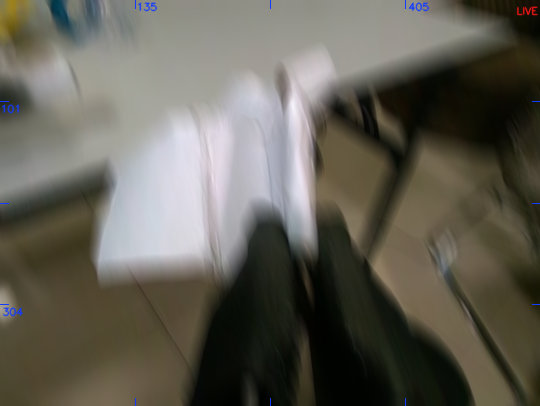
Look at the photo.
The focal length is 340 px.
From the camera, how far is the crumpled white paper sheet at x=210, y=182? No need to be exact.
0.12 meters
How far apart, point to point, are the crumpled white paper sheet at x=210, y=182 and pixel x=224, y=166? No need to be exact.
0.01 meters
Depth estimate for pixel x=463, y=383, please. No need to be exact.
0.56 meters
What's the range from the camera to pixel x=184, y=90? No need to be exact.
0.31 meters
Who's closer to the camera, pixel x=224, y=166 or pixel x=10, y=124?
pixel x=224, y=166
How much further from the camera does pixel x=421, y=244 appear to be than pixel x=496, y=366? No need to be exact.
0.24 meters
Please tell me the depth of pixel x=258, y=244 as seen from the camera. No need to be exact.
0.08 meters
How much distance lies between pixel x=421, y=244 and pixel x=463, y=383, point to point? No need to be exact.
0.53 meters
